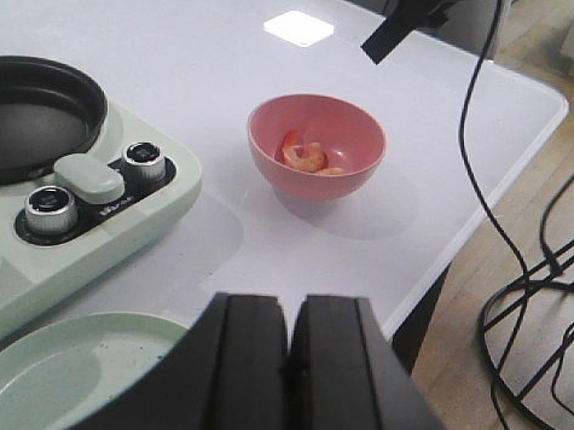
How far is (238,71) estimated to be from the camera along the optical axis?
73.9 cm

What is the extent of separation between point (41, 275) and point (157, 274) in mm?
105

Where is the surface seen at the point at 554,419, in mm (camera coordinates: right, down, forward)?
(584, 447, 1310)

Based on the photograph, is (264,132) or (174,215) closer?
(174,215)

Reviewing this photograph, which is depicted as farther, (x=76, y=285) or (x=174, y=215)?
(x=174, y=215)

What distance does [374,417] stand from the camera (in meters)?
0.08

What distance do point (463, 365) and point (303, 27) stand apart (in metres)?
0.91

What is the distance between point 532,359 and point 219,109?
3.658ft

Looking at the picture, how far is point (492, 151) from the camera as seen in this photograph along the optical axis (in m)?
0.68

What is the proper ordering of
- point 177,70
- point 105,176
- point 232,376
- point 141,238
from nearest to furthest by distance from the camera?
point 232,376 < point 105,176 < point 141,238 < point 177,70

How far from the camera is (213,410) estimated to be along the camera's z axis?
0.08 meters

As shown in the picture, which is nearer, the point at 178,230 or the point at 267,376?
the point at 267,376

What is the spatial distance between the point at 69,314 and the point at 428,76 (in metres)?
0.55

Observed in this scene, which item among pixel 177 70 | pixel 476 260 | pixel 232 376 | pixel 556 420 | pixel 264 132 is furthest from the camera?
pixel 476 260

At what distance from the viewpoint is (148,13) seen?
81.9 cm

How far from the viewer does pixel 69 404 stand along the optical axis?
1.298ft

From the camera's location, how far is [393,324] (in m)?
0.48

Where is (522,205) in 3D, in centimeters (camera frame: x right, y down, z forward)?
(73.2, -2.8, 184.1)

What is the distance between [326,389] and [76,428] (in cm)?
3.3

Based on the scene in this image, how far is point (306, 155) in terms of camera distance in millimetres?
606

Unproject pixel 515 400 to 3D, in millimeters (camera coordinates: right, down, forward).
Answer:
(501, 407, 1314)

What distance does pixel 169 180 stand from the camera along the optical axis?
19.08 inches

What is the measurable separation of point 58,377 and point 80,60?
432mm
